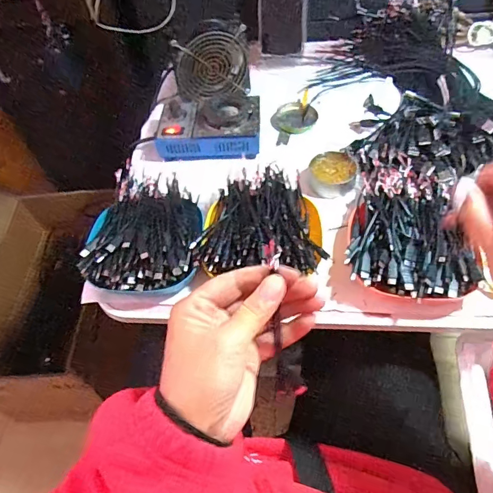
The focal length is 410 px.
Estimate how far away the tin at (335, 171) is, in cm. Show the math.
Edge pixels: (308, 174), (356, 174)
Actual size ≈ 6.4 cm
Size in the image = 356 - 308 = 48 px
Distance = focal length · actual size / size in the image = 410 · 6.4 / 48 = 54.7 cm
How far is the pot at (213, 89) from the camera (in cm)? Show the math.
Edge pixels: (208, 19), (208, 159)
Actual size ≈ 20.6 cm
Size in the image = 159 - 19 = 140 px
Distance = focal length · actual size / size in the image = 410 · 20.6 / 140 = 60.3 cm
